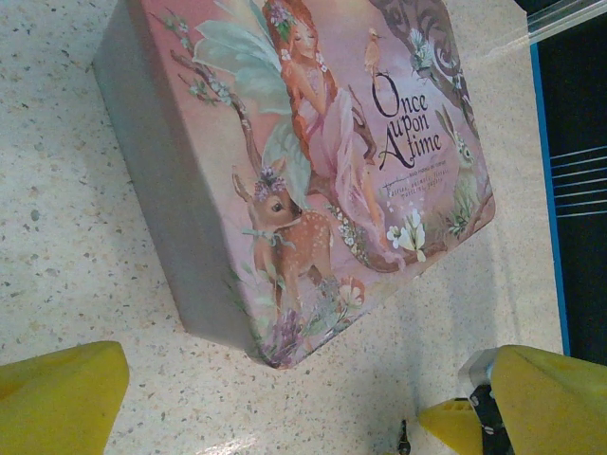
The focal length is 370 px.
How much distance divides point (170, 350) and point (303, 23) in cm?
19.0

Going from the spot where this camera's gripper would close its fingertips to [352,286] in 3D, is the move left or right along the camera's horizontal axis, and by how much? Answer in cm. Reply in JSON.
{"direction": "right", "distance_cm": 2.3}

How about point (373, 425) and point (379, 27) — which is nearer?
point (379, 27)

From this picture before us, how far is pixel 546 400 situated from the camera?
0.073m

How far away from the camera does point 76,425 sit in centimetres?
7.5

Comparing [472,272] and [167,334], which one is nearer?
[167,334]

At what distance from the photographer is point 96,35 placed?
0.201m

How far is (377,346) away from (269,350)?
193mm

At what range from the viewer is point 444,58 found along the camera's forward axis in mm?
271

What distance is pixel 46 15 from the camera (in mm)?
187

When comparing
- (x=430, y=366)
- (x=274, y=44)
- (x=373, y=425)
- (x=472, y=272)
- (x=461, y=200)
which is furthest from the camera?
(x=472, y=272)

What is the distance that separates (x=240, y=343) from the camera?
15.9cm

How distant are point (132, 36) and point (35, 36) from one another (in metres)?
0.076

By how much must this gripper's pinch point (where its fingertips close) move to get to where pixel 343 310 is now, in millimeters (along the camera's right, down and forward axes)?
(18, 6, 86)

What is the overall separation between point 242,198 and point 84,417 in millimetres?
92

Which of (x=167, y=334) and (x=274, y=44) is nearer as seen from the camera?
(x=274, y=44)

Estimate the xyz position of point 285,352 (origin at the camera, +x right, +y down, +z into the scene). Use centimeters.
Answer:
(-0.7, 5.3, 15.5)

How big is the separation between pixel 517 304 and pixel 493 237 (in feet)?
0.357

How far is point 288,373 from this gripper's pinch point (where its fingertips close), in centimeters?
17.9

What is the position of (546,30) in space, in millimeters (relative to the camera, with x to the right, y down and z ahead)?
(448, -362, 673)

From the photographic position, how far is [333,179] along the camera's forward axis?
18.5 centimetres

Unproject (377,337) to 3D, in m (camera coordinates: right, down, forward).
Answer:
(0.065, 0.097, 0.321)

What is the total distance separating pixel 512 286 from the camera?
504mm

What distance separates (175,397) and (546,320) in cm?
58.1

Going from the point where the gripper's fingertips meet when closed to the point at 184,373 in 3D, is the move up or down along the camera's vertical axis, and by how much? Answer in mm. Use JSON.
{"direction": "down", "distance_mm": 51}

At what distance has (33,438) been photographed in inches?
2.52

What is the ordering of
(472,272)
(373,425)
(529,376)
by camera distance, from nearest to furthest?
(529,376) < (373,425) < (472,272)
